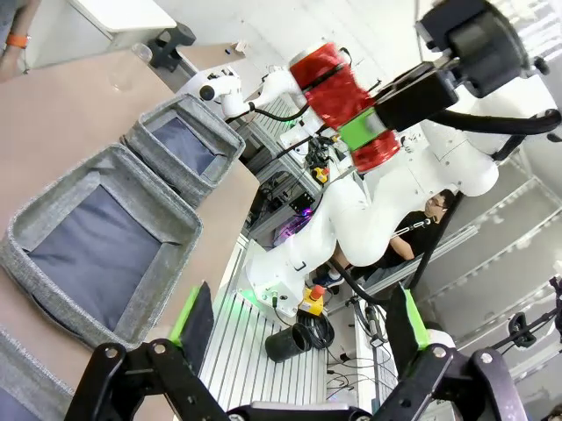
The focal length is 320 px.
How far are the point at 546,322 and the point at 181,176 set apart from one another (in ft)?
4.864

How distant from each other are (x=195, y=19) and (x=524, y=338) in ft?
12.179

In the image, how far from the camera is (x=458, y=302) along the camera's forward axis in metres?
2.677

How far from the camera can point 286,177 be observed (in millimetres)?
1993

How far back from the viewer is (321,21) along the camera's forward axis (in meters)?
2.768

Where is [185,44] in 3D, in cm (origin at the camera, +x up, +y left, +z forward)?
(148.8, 86.4, 241.1)

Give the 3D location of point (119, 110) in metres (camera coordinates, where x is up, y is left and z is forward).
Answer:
(0.239, 0.378, 0.637)

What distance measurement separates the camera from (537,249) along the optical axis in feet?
7.642

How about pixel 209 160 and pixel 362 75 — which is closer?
pixel 209 160

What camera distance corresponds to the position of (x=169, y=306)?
48.6cm

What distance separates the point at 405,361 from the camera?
0.108m

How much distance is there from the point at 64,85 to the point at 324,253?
751mm

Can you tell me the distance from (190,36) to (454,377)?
2.965 metres

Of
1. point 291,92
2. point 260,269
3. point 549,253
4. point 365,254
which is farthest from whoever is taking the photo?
point 549,253

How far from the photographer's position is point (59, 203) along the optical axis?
1.305 feet

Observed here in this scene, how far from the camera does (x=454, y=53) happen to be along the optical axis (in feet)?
0.683

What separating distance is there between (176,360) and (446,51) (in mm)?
276

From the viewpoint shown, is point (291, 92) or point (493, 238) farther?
point (493, 238)

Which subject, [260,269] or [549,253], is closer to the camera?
[260,269]

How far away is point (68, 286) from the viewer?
1.160ft

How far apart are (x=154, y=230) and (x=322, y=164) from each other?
1.701 meters

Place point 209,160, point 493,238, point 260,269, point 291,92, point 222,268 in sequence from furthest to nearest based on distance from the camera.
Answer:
1. point 493,238
2. point 291,92
3. point 260,269
4. point 209,160
5. point 222,268

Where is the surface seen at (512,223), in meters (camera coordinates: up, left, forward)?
(-0.083, -2.360, 2.730)
